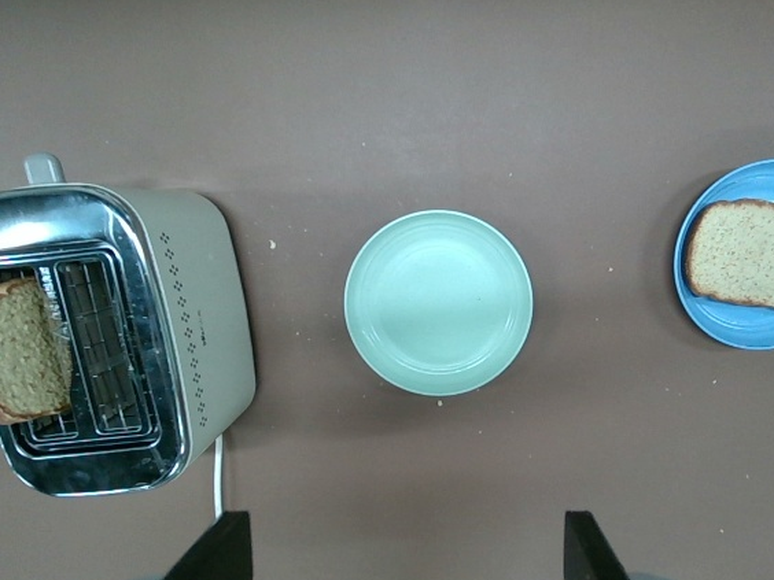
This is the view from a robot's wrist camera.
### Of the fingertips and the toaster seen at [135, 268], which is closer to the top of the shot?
the toaster seen at [135, 268]

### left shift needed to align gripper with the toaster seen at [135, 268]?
yes

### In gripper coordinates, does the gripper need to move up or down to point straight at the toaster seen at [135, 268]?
up

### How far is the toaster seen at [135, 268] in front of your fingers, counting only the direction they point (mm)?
242 millimetres

